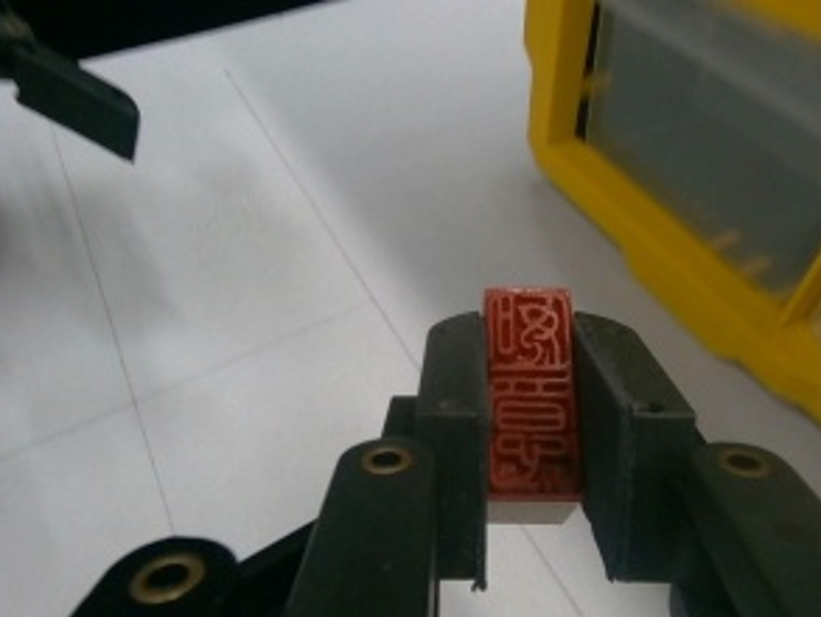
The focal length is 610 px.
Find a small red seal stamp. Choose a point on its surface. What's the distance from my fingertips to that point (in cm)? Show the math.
Where the fingertips would meet: pixel (520, 371), depth ≈ 11.2 cm
Small red seal stamp: pixel (525, 394), depth ≈ 9.4 cm
Forward = object depth − fingertip depth = 9.4 − 11.2 = -1.8 cm
Right of the fingertips ≈ -0.1 cm
Down from the fingertips ≈ 0.2 cm
Total distance = √(forward² + right² + down²) = √((-1.8)² + (-0.1)² + 0.2²) = 1.8 cm
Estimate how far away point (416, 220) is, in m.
0.270
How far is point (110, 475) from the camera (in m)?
0.197
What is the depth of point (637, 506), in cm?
7.5
